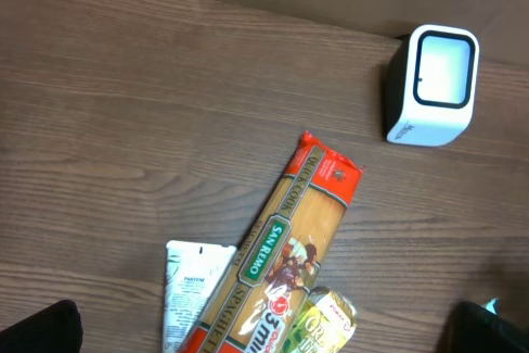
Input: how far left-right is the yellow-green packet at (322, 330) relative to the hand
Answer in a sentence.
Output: The side-to-side move that centers the gripper on the yellow-green packet at (322, 330) is 6.0 cm to the right.
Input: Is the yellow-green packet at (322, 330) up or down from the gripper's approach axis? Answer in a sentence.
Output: For pointing at the yellow-green packet at (322, 330), the required vertical shift in the gripper's frame is down.
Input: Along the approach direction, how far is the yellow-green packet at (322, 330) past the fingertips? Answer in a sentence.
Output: The approach depth from the fingertips to the yellow-green packet at (322, 330) is about 17.9 cm.
